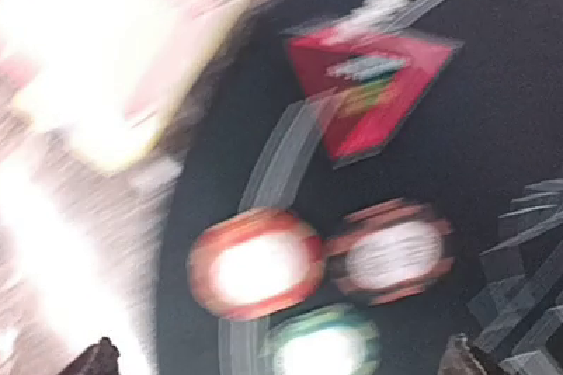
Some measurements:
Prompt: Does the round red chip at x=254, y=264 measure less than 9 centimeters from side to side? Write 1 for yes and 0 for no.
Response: 1

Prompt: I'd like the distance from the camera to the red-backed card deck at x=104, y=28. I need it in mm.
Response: I'd estimate 196 millimeters.

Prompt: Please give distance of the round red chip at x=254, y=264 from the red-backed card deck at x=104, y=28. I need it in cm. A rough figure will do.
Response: Best guess: 12 centimeters.

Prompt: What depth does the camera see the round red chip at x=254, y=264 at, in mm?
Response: Close to 194 millimeters.

